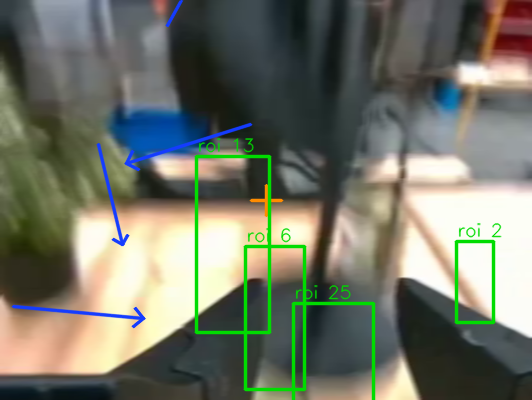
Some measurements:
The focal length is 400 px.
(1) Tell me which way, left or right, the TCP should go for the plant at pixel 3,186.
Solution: Left
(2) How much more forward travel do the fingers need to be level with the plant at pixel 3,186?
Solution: 17.5 centimetres
